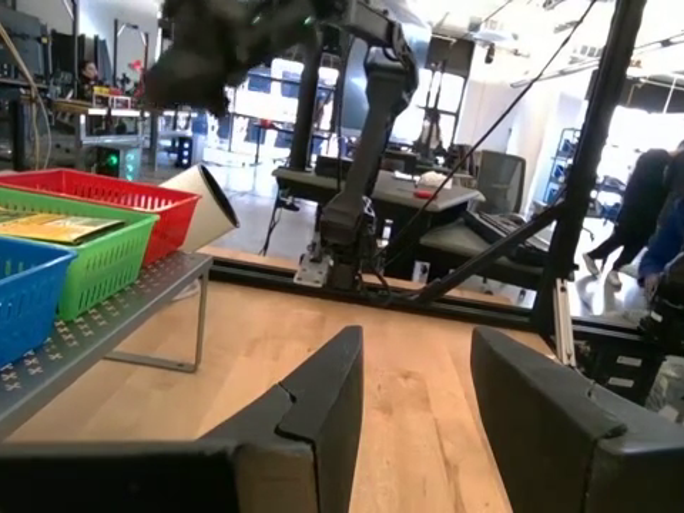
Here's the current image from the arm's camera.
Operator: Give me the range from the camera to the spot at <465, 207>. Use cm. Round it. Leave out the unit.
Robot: 140
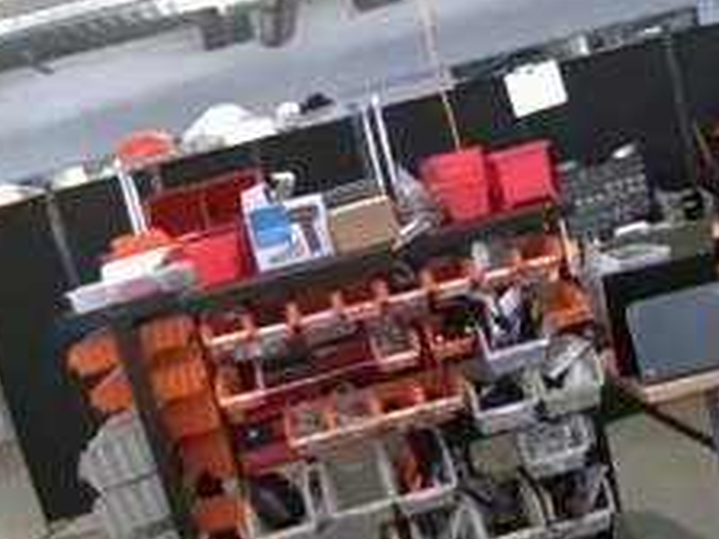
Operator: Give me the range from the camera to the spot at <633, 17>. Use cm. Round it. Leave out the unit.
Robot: 532
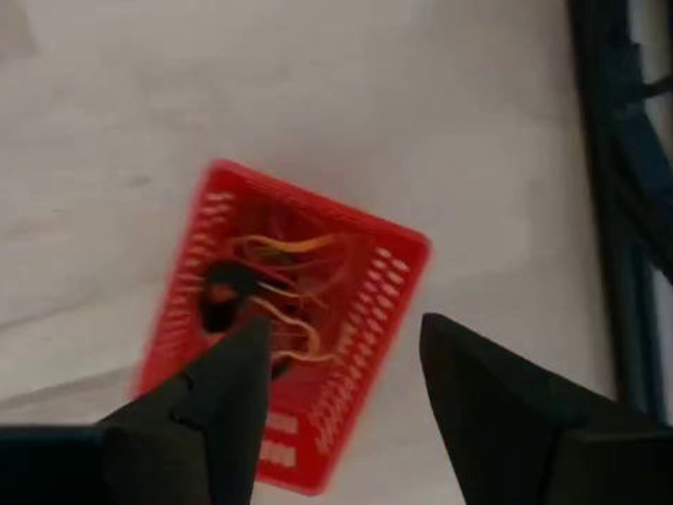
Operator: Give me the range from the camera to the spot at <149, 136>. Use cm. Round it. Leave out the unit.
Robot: 25
